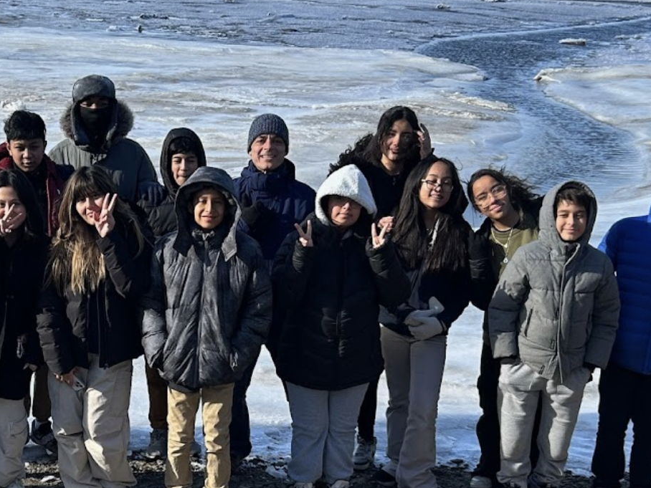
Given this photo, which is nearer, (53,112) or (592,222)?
(592,222)

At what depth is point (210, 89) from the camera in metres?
14.1

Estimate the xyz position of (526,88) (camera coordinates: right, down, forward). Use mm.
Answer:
(2914, -2288, 15804)

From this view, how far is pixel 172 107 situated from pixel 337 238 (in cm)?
867

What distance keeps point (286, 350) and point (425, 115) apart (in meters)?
8.65

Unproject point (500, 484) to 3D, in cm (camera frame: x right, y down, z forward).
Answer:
(77, 107, 479)

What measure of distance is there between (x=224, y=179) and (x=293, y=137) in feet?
23.4

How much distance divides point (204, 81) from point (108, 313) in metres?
11.0

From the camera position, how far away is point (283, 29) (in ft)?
73.6

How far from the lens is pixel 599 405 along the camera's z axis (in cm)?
487

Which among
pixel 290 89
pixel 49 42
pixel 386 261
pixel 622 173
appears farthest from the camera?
pixel 49 42

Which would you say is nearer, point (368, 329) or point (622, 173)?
point (368, 329)

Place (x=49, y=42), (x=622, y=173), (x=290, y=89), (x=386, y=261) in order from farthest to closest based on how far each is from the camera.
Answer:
1. (x=49, y=42)
2. (x=290, y=89)
3. (x=622, y=173)
4. (x=386, y=261)

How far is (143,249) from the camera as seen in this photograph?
4.22 m

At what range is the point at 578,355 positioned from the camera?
4428mm

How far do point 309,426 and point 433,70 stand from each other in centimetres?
1310

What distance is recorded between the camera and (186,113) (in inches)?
485

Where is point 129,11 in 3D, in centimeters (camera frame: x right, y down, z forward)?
(-473, -564, 2475)

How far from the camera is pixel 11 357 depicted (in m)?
4.16

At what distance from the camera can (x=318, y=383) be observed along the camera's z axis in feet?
14.3

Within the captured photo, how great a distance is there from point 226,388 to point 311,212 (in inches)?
36.2

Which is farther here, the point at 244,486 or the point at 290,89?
the point at 290,89

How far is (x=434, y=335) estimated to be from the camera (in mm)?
4585
